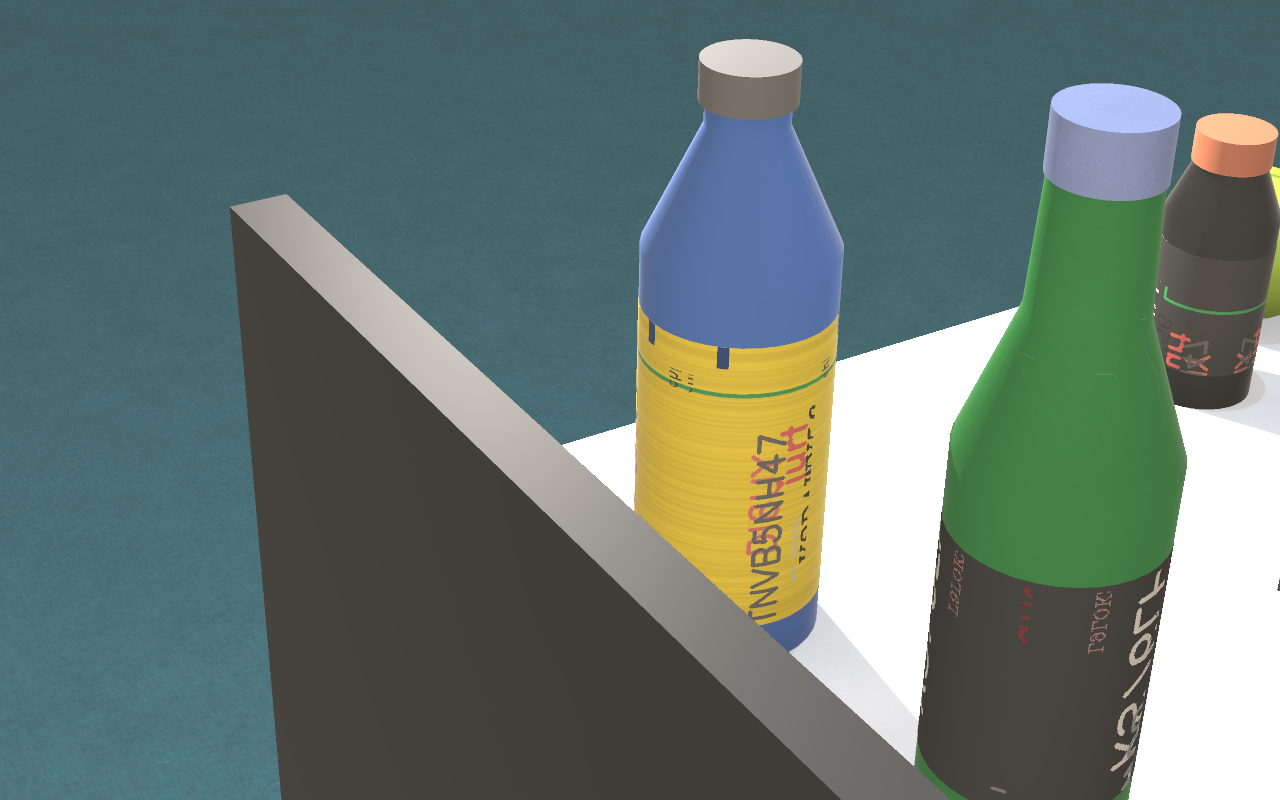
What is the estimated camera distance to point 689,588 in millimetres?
515

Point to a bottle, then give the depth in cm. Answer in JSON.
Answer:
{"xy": [1217, 261], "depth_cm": 80.2}

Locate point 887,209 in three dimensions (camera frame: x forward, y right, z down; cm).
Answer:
(307.6, 35.8, -27.6)

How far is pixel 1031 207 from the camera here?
309.1 cm

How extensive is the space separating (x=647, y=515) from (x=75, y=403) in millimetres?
2006

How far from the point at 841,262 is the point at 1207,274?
22.7 centimetres

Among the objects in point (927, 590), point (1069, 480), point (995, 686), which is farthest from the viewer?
point (927, 590)

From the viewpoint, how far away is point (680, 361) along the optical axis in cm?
63.7

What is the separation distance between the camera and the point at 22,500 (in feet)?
7.80

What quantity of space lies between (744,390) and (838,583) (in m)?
0.12

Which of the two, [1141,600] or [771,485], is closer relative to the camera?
[1141,600]

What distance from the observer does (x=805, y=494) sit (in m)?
0.67

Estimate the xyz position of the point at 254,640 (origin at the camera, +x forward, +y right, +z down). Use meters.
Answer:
(2.164, -0.392, 0.245)

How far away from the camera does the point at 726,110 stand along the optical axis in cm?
60.9

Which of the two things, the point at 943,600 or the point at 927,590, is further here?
the point at 927,590

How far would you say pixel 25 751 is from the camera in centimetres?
200.9

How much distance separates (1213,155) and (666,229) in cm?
26.5

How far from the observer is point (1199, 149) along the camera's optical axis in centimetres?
79.7
